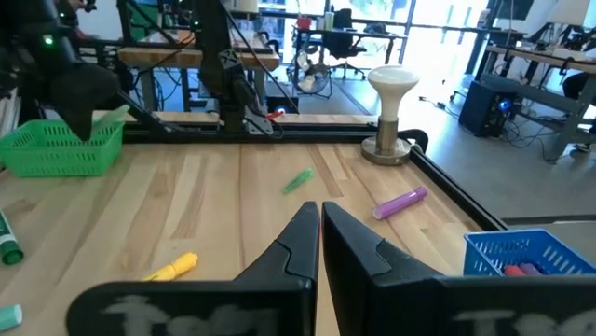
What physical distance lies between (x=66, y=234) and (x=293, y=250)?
418 millimetres

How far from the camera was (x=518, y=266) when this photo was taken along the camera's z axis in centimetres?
35.7

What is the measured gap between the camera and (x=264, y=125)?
2.157ft

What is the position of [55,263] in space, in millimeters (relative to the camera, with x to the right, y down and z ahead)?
(-266, 109, 331)

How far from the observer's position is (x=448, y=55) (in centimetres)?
417.7

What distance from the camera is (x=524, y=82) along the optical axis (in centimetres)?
315.2

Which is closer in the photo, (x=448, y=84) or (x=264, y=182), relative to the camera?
(x=264, y=182)

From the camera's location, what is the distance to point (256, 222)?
0.42m

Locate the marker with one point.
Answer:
[113,115]

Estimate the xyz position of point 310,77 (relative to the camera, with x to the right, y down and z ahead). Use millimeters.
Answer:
(168, -1025, 3570)

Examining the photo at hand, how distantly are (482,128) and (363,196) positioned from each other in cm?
307.7

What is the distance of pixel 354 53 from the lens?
365.9 cm

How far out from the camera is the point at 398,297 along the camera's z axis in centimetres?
5.0

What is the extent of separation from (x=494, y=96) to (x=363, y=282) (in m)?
3.44

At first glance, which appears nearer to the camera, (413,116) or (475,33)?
(413,116)

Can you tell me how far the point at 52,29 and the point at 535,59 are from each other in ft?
11.34

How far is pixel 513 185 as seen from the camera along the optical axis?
87.98 inches

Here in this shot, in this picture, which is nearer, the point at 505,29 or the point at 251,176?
the point at 251,176
